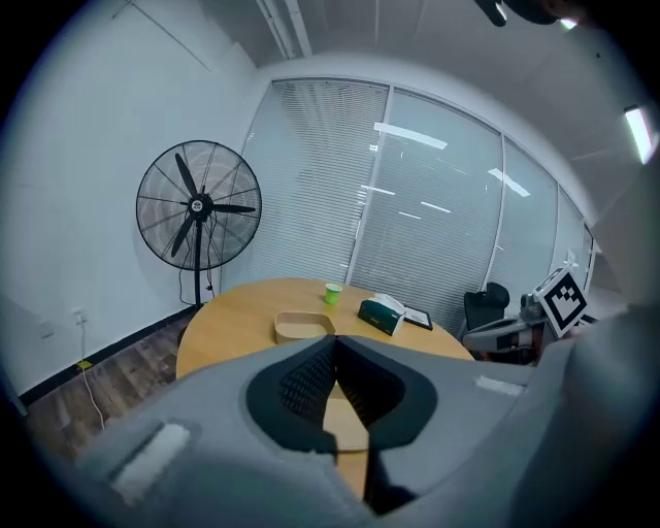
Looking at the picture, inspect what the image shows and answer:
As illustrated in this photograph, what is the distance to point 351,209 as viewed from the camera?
1.02 meters

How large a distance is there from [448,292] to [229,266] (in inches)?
69.73

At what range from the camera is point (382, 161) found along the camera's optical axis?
94.5 centimetres

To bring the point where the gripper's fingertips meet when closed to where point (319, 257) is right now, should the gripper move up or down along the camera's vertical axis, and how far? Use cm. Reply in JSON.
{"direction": "up", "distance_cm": 8.0}

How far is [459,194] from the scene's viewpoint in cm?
90.1

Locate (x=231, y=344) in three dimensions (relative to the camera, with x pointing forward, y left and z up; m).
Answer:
(0.305, 0.240, -0.199)

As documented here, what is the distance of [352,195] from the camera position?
1.00m

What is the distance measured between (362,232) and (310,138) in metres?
0.81

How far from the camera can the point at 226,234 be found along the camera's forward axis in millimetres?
895

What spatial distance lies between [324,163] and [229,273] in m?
1.17

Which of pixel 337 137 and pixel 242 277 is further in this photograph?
pixel 242 277

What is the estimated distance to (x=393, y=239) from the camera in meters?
1.01

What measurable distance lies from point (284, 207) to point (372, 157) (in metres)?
0.72

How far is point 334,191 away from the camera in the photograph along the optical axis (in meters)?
1.01

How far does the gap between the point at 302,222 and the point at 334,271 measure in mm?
417

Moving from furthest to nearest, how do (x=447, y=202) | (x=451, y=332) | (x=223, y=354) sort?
(x=451, y=332) > (x=447, y=202) > (x=223, y=354)

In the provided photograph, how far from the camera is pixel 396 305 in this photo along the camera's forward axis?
568 mm

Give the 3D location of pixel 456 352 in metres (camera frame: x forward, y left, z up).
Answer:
(0.453, -0.473, -0.350)

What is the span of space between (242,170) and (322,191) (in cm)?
53.1

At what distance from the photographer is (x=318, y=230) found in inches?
41.95

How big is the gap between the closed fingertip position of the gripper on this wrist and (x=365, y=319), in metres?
0.52

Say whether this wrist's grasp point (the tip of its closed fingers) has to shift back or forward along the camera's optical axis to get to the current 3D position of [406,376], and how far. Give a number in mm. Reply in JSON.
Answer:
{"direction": "back", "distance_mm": 56}

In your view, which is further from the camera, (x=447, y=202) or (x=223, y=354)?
(x=447, y=202)

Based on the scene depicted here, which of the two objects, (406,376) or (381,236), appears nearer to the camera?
(406,376)

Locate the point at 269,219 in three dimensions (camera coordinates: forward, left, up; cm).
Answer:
(109.3, 47.0, 31.4)

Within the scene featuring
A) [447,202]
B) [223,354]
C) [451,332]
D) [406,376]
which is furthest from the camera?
[451,332]

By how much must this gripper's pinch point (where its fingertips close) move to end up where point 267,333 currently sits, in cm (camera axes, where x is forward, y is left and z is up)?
(27.7, 18.7, -14.6)
